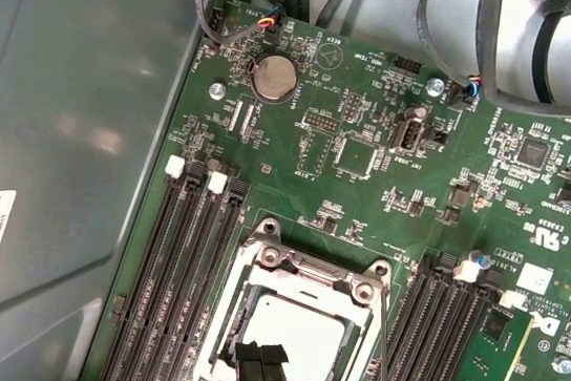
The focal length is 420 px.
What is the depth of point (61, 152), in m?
0.119
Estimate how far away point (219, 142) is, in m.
0.200
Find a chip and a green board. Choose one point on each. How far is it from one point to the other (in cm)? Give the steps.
Chip: pixel (532, 154), depth ≈ 18.7 cm
Green board: pixel (315, 156), depth ≈ 19.6 cm
Difference across the image ≈ 9.8 cm
Depth difference = 19.6 - 18.7 = 0.9 cm
Total distance = √(difference across the image² + depth difference²) = √(9.8² + 0.9²) = 9.8 cm
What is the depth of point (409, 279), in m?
0.194
